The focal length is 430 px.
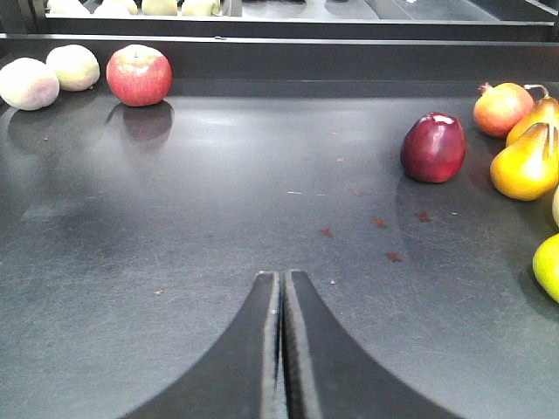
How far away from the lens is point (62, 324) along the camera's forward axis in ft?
1.216

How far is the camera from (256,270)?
431mm

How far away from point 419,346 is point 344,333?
320mm

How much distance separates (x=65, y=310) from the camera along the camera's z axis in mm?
382

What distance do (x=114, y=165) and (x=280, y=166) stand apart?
0.726 ft

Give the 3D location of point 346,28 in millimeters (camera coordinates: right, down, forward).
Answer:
(139, -344, 888)

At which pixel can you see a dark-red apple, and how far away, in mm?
[433,146], 522 mm

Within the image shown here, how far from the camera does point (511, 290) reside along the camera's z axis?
0.422m

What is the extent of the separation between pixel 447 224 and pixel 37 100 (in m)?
0.620

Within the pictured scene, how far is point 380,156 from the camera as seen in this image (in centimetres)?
61.7

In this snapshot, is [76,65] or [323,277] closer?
[323,277]

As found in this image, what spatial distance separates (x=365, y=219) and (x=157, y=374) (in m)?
0.278

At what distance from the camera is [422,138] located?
527mm

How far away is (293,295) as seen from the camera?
3.96 inches

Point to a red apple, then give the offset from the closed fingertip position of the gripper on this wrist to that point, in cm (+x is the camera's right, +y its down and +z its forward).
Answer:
(138, 75), offset (-21.7, -21.7, 55.1)

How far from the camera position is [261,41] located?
31.15 inches

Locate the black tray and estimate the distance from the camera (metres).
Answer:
(218,219), 0.492 metres

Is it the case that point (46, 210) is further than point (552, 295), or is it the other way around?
point (46, 210)

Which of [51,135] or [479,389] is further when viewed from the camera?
[51,135]

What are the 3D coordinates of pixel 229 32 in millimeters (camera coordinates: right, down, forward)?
(-100, -333, 881)
